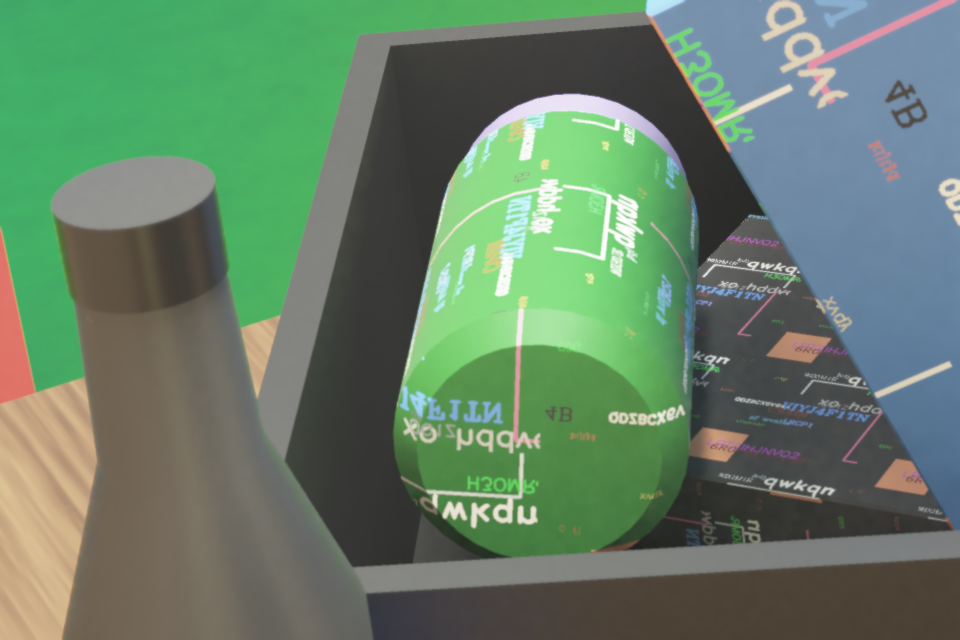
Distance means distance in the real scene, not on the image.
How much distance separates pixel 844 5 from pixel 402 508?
27.4cm

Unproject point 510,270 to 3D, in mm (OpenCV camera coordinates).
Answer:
(7, -11, 738)

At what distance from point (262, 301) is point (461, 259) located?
1950mm

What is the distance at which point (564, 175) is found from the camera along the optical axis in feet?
2.574

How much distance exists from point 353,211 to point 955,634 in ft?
0.784

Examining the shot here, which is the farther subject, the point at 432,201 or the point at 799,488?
the point at 432,201

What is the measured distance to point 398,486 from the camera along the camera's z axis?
87.4cm

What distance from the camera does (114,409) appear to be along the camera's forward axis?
0.587m

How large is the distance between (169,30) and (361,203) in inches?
96.70

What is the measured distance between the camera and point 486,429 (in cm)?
72.4

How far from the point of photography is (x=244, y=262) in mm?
2772

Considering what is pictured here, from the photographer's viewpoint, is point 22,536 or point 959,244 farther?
point 22,536

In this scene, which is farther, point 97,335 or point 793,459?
point 793,459

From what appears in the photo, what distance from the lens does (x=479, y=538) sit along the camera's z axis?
29.01 inches

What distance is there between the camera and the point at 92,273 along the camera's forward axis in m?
0.573

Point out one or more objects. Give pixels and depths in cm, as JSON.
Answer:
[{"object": "jar", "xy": [554, 337], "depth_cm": 71.5}]

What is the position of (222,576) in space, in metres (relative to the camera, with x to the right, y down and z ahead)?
(-0.048, 0.048, 0.594)

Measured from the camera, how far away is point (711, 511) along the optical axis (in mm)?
781
